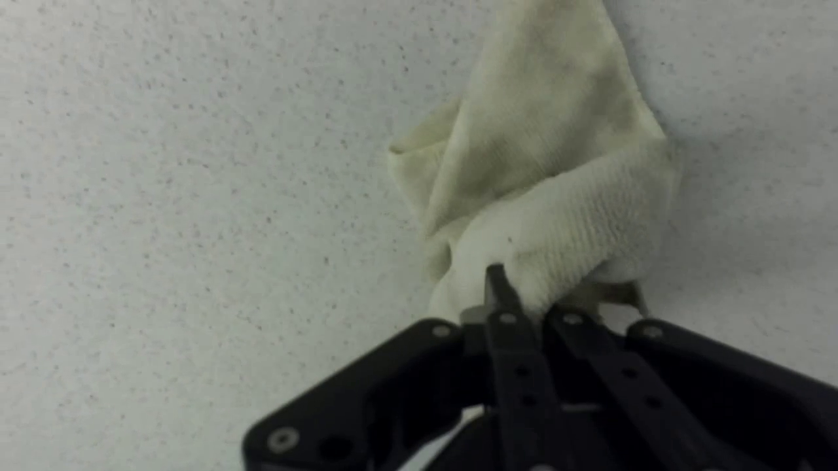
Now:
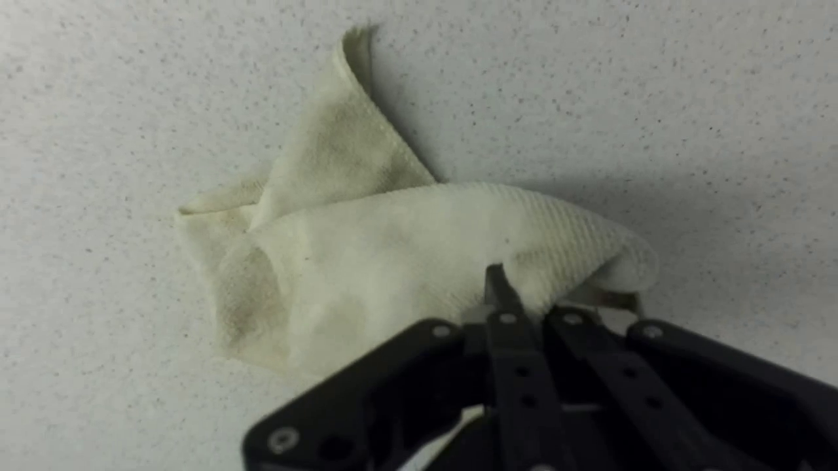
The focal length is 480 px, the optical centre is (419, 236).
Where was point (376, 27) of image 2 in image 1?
out of view
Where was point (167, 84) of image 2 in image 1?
[46, 39]
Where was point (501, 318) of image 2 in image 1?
on the gripper
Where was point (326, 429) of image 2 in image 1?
on the gripper
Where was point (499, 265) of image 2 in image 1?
moved
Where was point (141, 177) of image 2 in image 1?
[32, 150]
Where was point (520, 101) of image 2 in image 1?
[453, 42]
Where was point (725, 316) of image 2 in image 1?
[686, 267]
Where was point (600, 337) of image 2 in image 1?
on the gripper
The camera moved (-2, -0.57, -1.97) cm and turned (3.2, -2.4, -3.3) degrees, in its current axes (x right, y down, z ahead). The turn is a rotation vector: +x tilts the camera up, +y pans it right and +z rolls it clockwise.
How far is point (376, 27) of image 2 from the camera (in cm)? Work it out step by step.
In image 1: out of view, so can't triangulate
Estimated depth ≈ 21.4 cm
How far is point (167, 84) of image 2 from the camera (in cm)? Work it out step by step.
In image 1: (46, 39)
Lens distortion: small
Corrected for the turn = (46, 39) rotated by (-3.2, 2.4, 3.3) degrees = (95, 56)
Shift in x = 95 - 167 = -72 px
Pixels from centre = 95 - 419 = -324 px
Depth = (focal length * move right - pixels from centre * move ahead) / shift = (480 * (-2) - (-324) * (-1.97)) / (-72) = (-960 - 638.28) / (-72) = -1598.28 / (-72) = 22.2 cm
